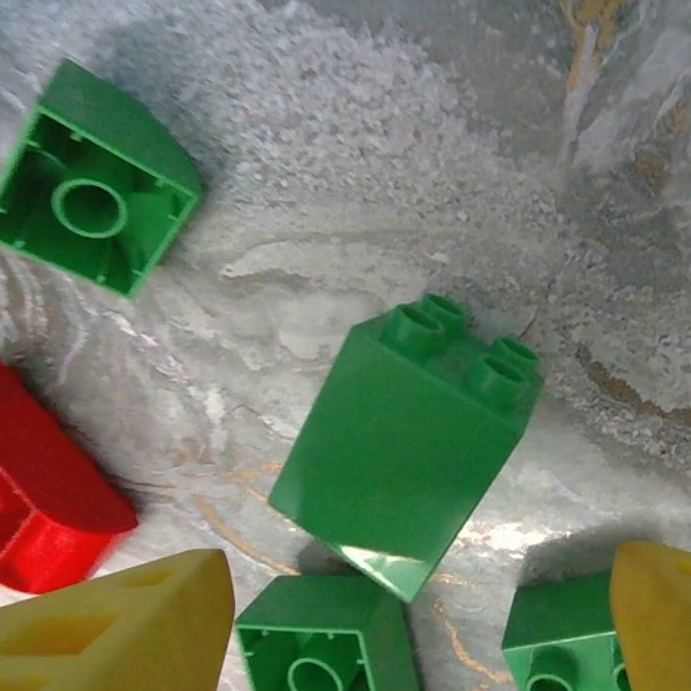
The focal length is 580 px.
the red brick at 22,474 ahead of fingertips along the tool axis (centimetres): 4.5
sideways alignment to the red brick at 22,474 (centimetres): left: 9.7
the green brick at 407,438 distance along gripper axis (centimetres): 0.7
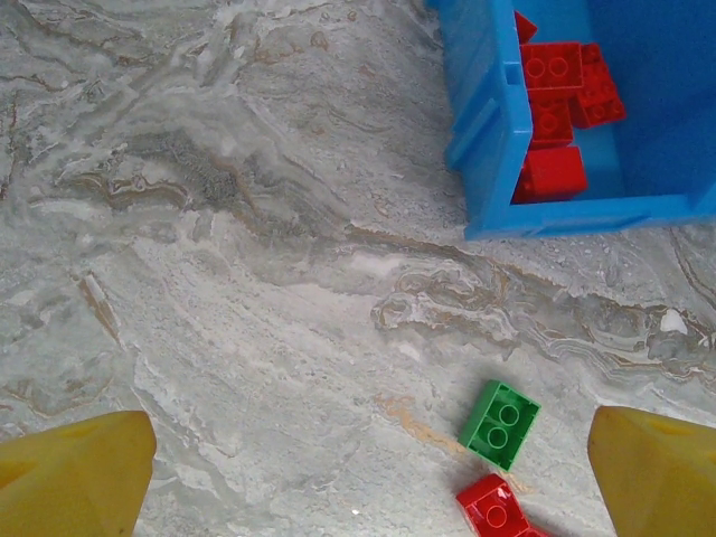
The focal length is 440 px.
the green brick at 500,422 ahead of fingertips along the tool axis (centimetres): 14.4
sideways alignment to the green brick at 500,422 (centimetres): right: 8.5
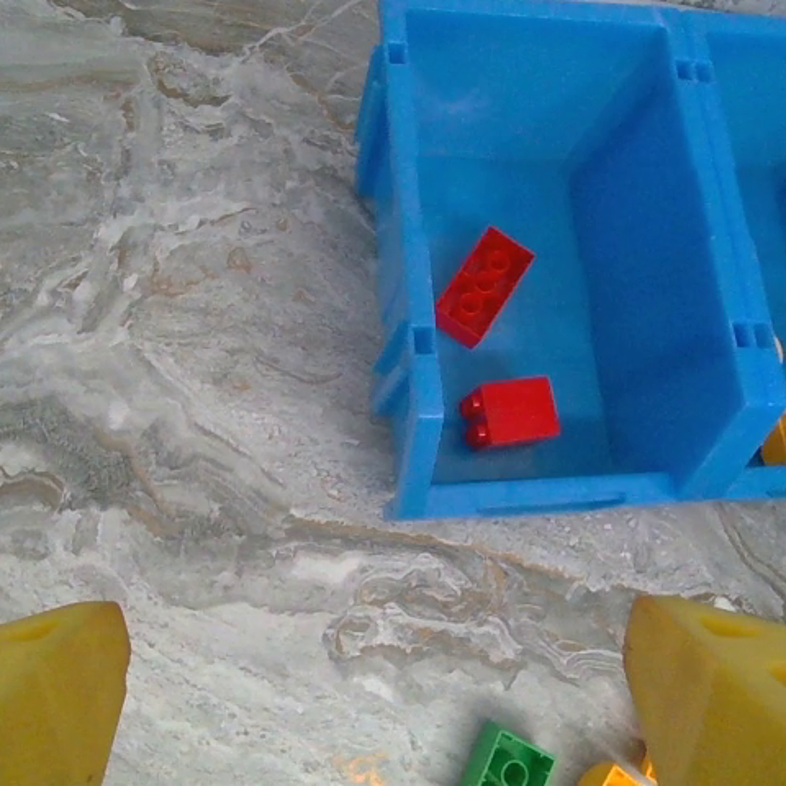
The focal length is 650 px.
the green brick at 508,760 ahead of fingertips along the tool axis (centimetres): 13.2
sideways alignment to the green brick at 508,760 (centimetres): right: 6.6
